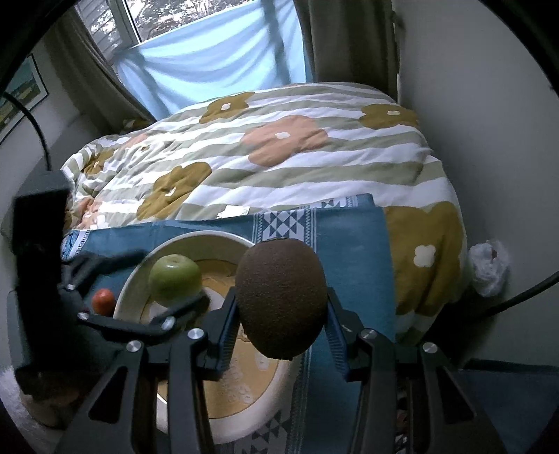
Pixel (x=425, y=226) closer than pixel (x=365, y=100)?
=> yes
How far does the camera sit from pixel (x=162, y=207)? I need it in m. No need to be exact.
=> It's about 0.59 m away.
In this picture, how far from the camera is pixel (x=276, y=395)? I need it in m. No need to be exact.
=> Roughly 0.12 m.
Pixel (x=319, y=395) is how far from the camera? I need it in m. No need to be exact.
=> Looks like 0.13 m.
Along the optical axis, what's the offset from pixel (x=354, y=225) to pixel (x=369, y=86)? I need it in m. No need to be exact.
=> Pixel (x=369, y=86) is farther by 0.63 m.
Estimate the distance that separates pixel (x=276, y=395) and pixel (x=425, y=226). I need it in m. No need to be exact.
=> The distance is about 0.41 m.
